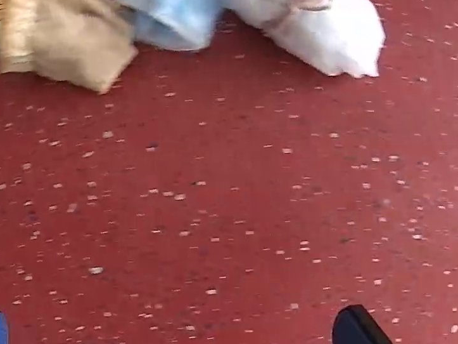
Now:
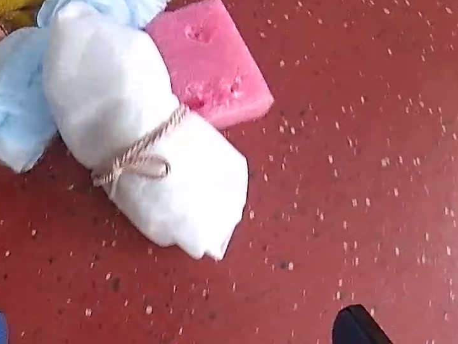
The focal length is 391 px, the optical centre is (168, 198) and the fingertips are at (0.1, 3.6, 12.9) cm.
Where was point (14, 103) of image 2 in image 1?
out of view
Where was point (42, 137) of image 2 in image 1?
[212, 14]
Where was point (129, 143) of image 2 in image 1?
out of view
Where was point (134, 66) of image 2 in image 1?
out of view
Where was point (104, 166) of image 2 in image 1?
[280, 12]
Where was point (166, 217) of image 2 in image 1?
[335, 42]
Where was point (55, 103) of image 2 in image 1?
out of view
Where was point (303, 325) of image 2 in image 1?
[447, 126]
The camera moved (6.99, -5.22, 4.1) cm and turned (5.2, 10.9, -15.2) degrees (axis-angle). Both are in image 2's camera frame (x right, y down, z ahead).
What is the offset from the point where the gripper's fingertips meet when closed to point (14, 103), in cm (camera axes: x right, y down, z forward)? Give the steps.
Match in image 1: out of view, so can't triangulate
Depth ≈ 16.4 cm
Right of the camera ≈ -7.0 cm
Down from the camera ≈ -4.3 cm
From the fingertips = (right, down, depth) - fingertips = (-7.0, -4.3, 16.4) - (0.1, 3.6, 12.9) = (-7.1, -7.9, 3.5) cm
Between the fingers? no
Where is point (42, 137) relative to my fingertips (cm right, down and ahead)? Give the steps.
Match in image 1: (212, 14)
Lens distortion: too large to triangulate
Depth ≈ 17.9 cm
Right of the camera ≈ -6.0 cm
Down from the camera ≈ -2.9 cm
From the fingertips = (right, down, depth) - fingertips = (-6.0, -2.9, 17.9) - (0.1, 3.6, 12.9) = (-6.1, -6.5, 5.0) cm
Between the fingers? no
